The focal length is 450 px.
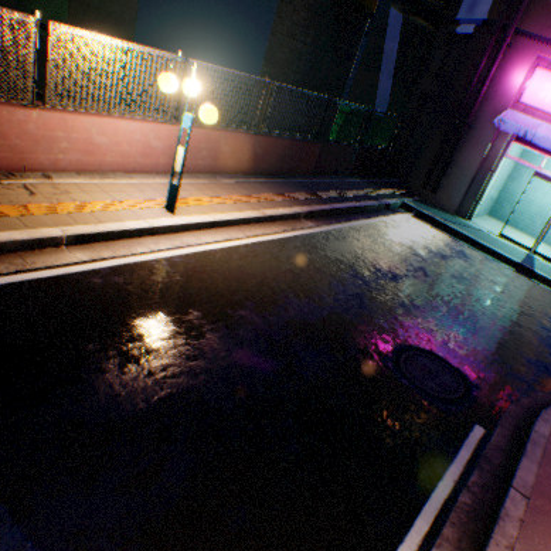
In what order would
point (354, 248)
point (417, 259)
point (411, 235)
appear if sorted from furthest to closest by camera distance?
point (411, 235) → point (417, 259) → point (354, 248)

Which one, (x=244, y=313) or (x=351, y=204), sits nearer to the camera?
(x=244, y=313)

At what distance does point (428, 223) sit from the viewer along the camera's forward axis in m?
14.5

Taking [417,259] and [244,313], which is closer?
[244,313]

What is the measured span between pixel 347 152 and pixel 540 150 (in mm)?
6211

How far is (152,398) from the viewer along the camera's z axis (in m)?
4.64

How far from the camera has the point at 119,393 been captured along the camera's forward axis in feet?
15.1

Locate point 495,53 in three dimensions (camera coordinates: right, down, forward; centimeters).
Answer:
(698, -698, 1407)

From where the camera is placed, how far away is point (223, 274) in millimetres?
7352

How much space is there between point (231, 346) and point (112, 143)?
4927 millimetres

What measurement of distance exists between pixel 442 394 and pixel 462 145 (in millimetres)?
11613

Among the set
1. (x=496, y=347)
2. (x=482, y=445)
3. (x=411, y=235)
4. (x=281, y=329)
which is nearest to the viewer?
(x=482, y=445)

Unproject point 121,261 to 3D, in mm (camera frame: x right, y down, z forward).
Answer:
(-2146, -170, 6801)

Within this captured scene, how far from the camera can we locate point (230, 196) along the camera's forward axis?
10026 mm

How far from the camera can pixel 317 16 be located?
1321cm

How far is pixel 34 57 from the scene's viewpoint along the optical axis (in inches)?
281

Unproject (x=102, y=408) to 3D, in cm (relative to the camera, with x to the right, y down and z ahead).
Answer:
(-158, 126, 437)

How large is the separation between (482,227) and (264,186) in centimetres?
871

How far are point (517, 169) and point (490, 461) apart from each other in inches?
598

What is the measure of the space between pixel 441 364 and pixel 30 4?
20.5 metres

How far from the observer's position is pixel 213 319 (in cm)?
616

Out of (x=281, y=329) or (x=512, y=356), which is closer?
(x=281, y=329)

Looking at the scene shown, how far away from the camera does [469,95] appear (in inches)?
580
